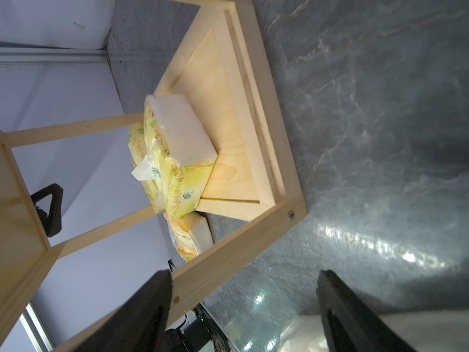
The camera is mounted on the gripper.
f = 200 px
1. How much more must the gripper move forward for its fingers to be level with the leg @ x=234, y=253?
Moving straight along its axis, the tool tip reaches the level of the leg @ x=234, y=253 after 29 millimeters.
